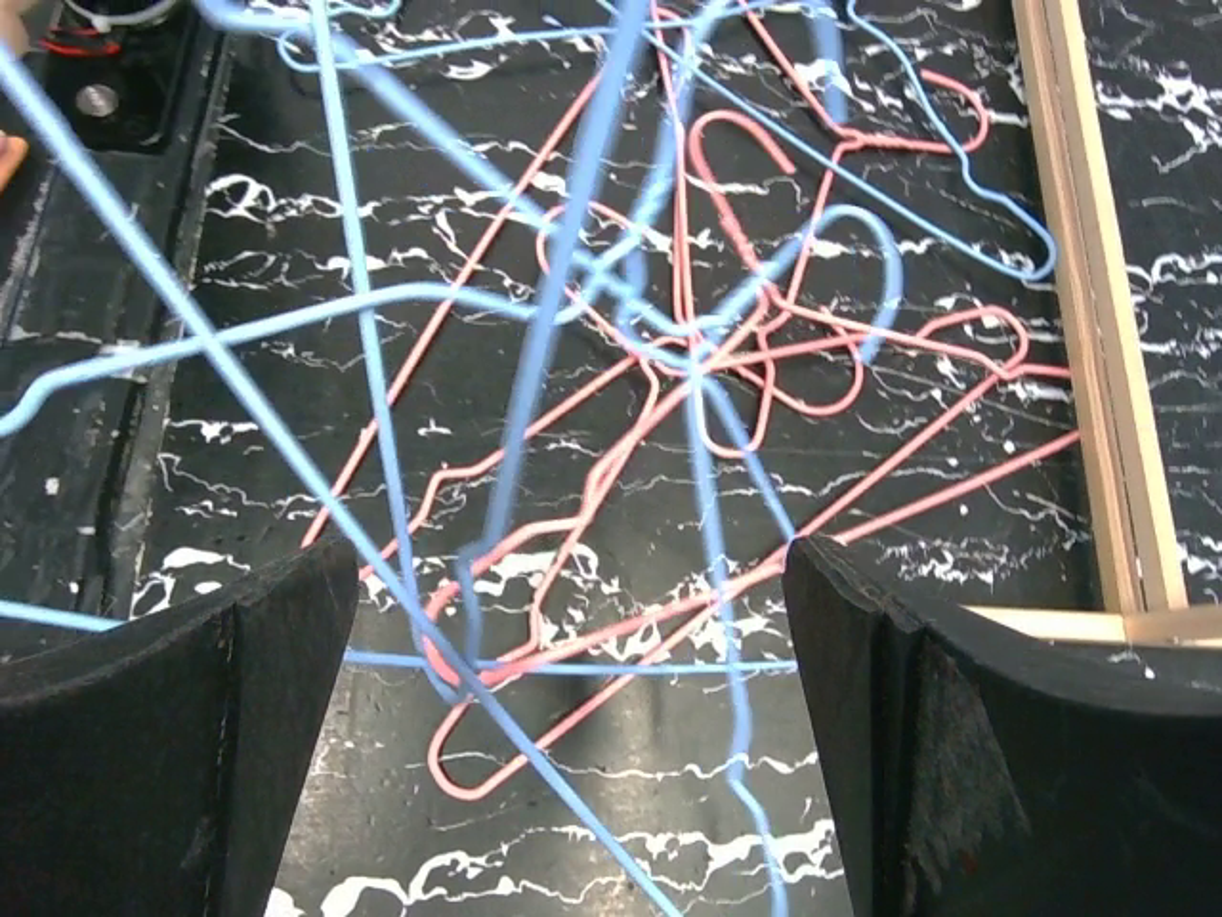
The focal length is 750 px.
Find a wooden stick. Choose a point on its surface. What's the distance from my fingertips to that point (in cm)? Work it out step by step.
Where the fingertips would meet: pixel (571, 550), depth ≈ 14.9 cm
Wooden stick: pixel (1127, 478), depth ≈ 38.1 cm
Ahead = object depth - fingertip depth = 38.1 - 14.9 = 23.2 cm
Right of the fingertips ≈ 27.2 cm
Down from the fingertips ≈ -1.0 cm
Straight-line distance = sqrt(ahead^2 + right^2 + down^2) = sqrt(23.2^2 + 27.2^2 + (-1.0)^2) = 35.8 cm
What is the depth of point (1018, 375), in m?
0.43
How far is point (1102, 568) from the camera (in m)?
0.39
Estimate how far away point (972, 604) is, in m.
0.39
